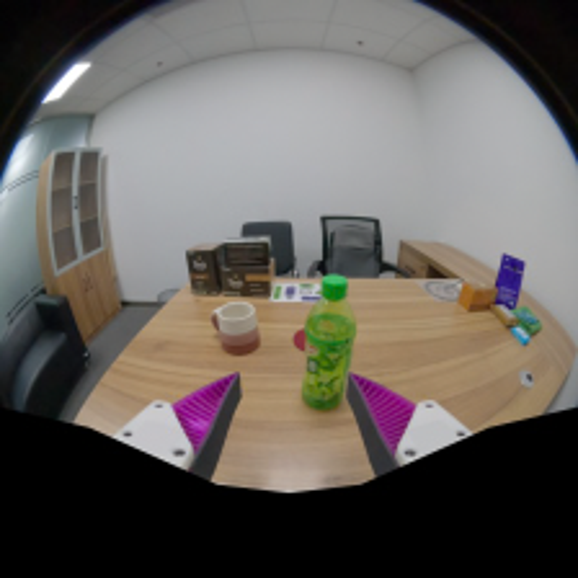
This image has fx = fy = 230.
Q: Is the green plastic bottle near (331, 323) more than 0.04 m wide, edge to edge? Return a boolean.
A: true
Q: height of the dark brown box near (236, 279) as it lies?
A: Its top is 0.082 m up.
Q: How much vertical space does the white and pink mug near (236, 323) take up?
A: Its top is 0.082 m up.
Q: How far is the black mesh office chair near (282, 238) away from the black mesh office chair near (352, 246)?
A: I'd say 0.540 m.
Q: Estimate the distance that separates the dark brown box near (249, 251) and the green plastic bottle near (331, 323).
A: My estimate is 0.425 m.
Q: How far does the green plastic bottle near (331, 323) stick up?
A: It stands 0.202 m high.
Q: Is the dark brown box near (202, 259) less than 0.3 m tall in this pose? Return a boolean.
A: true
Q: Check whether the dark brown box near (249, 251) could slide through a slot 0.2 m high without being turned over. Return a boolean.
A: true
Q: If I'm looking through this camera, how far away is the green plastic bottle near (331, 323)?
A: Close to 0.247 m.
